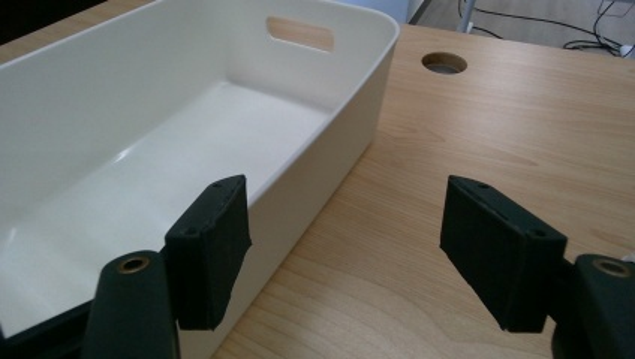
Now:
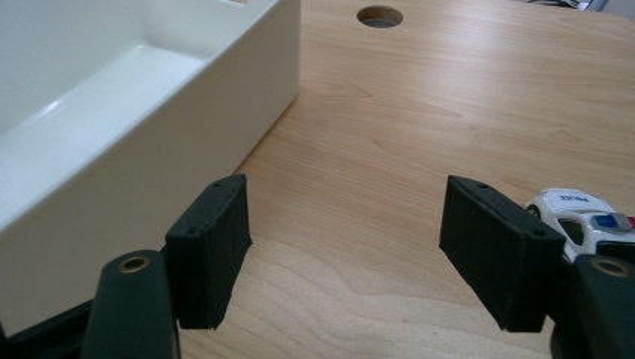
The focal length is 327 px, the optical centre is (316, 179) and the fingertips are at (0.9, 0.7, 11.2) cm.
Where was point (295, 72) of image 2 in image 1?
[377, 116]
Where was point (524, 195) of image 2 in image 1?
[616, 250]
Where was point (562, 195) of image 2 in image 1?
out of view
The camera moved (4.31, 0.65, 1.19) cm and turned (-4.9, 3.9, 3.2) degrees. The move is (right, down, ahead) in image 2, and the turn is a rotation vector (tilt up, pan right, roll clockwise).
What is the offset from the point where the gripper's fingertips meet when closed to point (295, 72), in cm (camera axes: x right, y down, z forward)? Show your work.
In image 1: (377, 116)
Lens distortion: small
Corrected for the turn = (377, 116) rotated by (4.9, -3.9, -3.2) degrees = (351, 84)
Disparity in x = 351 - 295 = 56 px
Pixels from centre = 351 - 316 = 35 px
Depth = (focal length * move right - pixels from centre * move ahead) / disparity = (327 * 4.31 - 35 * 1.19) / 56 = (1409.37 - 41.65) / 56 = 1367.72 / 56 = 24.4 cm
Right of the camera = (x - centre x) * depth / focal length = (295 - 316) * 24.4 / 327 = -1.6 cm
Down from the camera = (y - centre y) * depth / focal length = (72 - 179) * 24.4 / 327 = -8.0 cm
Offset = (right, down, depth) - fingertips = (-1.6, -8.0, 24.4) - (0.9, 0.7, 11.2) = (-2.5, -8.7, 13.2) cm
Would the fingertips close on that exact spot? no
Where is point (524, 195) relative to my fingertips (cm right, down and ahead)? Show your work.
In image 1: (616, 250)
Lens distortion: small
Corrected for the turn = (616, 250) rotated by (4.9, -3.9, -3.2) degrees = (577, 203)
Disparity in x = 577 - 524 = 53 px
Pixels from centre = 577 - 316 = 261 px
Depth = (focal length * move right - pixels from centre * move ahead) / disparity = (327 * 4.31 - 261 * 1.19) / 53 = (1409.37 - 310.59) / 53 = 1098.78 / 53 = 20.7 cm
Right of the camera ≈ 13.3 cm
Down from the camera ≈ 1.0 cm
Offset = (right, down, depth) - fingertips = (13.3, 1.0, 20.7) - (0.9, 0.7, 11.2) = (12.4, 0.3, 9.5) cm
Would the fingertips close on that exact spot? no
